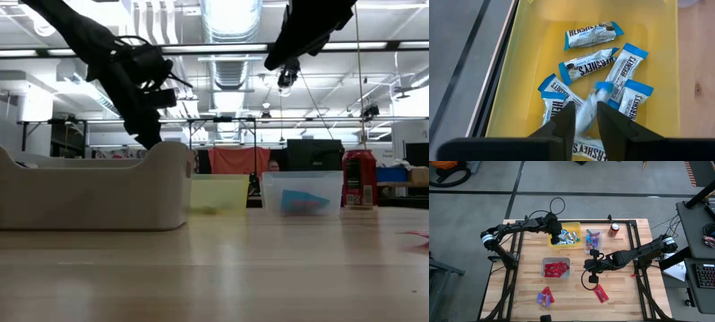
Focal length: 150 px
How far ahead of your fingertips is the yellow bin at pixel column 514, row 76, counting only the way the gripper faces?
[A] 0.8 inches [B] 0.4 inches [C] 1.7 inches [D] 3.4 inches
D
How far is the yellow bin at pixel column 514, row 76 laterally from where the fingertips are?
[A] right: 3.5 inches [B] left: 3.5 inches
B
